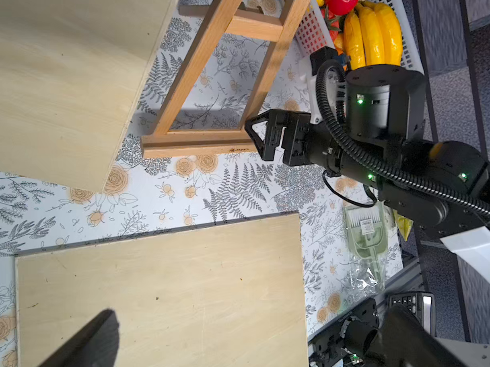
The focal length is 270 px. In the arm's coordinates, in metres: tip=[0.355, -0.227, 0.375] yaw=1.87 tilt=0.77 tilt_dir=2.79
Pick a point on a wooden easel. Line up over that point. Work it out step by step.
Wooden easel: pixel (231, 19)
Where the gripper would land: (124, 230)
Offset right in the image ≈ 0.061 m
Offset up in the image ≈ 0.202 m
Image right, in the arm's axes = (cos(yaw), sin(yaw)) = (cos(1.87), sin(1.87)) = (-0.295, 0.956)
Image up, in the arm's axes = (-sin(yaw), cos(yaw)) = (-0.956, -0.295)
Move = offset right * image right + offset up * image up = 0.061 * (-0.295, 0.956) + 0.202 * (-0.956, -0.295) = (-0.211, -0.001) m
Goal = tip + move = (0.355, -0.227) + (-0.211, -0.001) = (0.144, -0.228) m
Length of the move = sqrt((-0.211)^2 + (-0.001)^2) = 0.211 m
Already lined up (within 0.02 m)? 0.211 >= 0.02, so no
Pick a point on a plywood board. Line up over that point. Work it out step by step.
Plywood board: pixel (204, 291)
Where the gripper would land: (124, 230)
Offset right in the image ≈ 0.125 m
Offset up in the image ≈ -0.098 m
Image right, in the arm's axes = (cos(yaw), sin(yaw)) = (cos(1.87), sin(1.87)) = (-0.295, 0.956)
Image up, in the arm's axes = (-sin(yaw), cos(yaw)) = (-0.956, -0.295)
Move = offset right * image right + offset up * image up = 0.125 * (-0.295, 0.956) + (-0.098) * (-0.956, -0.295) = (0.057, 0.148) m
Goal = tip + move = (0.355, -0.227) + (0.057, 0.148) = (0.412, -0.079) m
Length of the move = sqrt(0.057^2 + 0.148^2) = 0.159 m
Already lined up (within 0.02 m)? 0.159 >= 0.02, so no
